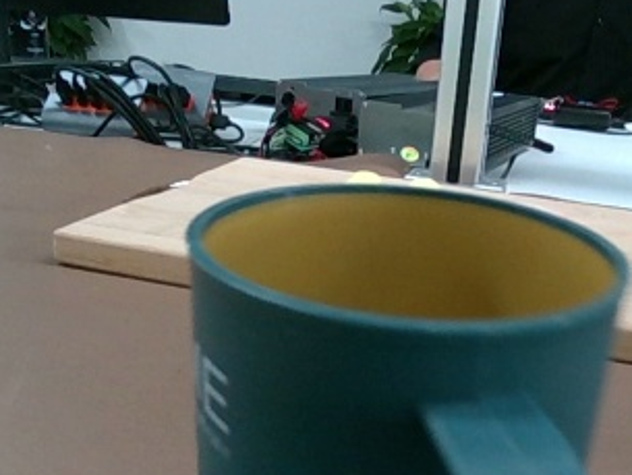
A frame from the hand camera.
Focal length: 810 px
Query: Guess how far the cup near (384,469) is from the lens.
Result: approx. 0.116 m
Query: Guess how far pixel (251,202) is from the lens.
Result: approx. 0.167 m
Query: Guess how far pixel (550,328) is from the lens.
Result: approx. 0.111 m
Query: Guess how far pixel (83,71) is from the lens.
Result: approx. 0.863 m
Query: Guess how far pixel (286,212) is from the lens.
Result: approx. 0.174 m
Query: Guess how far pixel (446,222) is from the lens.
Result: approx. 0.182 m
